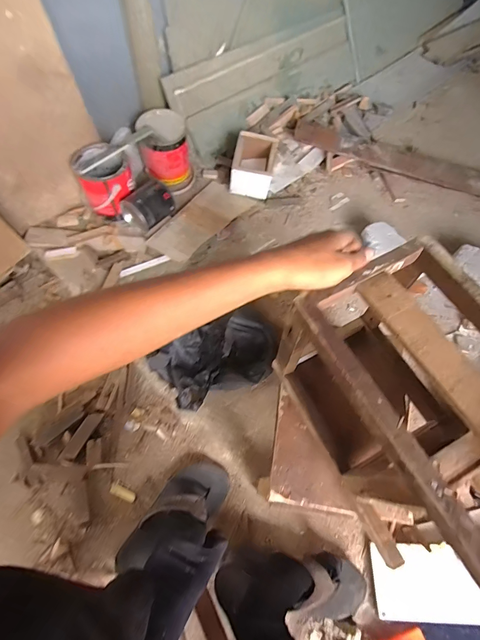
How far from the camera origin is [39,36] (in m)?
0.751

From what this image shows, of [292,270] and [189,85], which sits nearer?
[292,270]

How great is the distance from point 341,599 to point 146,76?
143.3cm

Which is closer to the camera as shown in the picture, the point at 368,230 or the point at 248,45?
the point at 368,230

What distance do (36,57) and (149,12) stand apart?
34.3 centimetres

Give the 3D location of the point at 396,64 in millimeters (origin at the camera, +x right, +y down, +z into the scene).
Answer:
(728, -1187, 1497)

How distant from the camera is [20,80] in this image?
0.787 m

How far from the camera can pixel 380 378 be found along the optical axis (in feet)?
2.034

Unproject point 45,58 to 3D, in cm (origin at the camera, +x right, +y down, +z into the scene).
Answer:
(-47.3, -63.7, 78.5)

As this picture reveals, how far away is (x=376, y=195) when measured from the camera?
1125 mm

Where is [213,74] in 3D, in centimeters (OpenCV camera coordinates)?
(-8.6, -80.4, 105.3)

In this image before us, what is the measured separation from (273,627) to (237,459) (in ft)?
0.923

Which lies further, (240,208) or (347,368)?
(240,208)

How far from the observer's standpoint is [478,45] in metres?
1.558

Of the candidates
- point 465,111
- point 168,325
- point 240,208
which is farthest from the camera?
point 465,111

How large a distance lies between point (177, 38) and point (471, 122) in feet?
3.983

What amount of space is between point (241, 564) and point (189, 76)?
1.285m

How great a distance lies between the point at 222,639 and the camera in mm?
549

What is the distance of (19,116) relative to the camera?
0.829 metres

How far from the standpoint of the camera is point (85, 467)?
71.5 centimetres

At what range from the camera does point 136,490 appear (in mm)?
715

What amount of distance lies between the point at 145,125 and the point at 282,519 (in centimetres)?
111.7

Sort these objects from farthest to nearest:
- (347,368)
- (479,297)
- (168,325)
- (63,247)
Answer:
(63,247)
(479,297)
(347,368)
(168,325)
